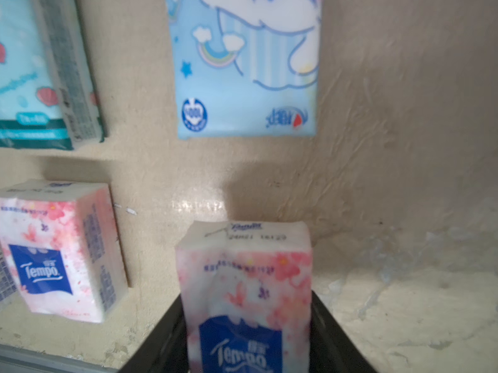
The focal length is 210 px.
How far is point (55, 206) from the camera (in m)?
0.105
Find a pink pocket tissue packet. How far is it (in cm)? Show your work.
Position in the image: (244, 273)
Edges: (181, 296), (311, 296)
Apparent span = 311 - 181 = 130 px
Actual span ≈ 4.6 cm
Depth = focal length × actual span / apparent span = 210 × 4.6 / 130 = 7.4 cm
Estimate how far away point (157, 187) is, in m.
0.122
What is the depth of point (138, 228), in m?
0.134
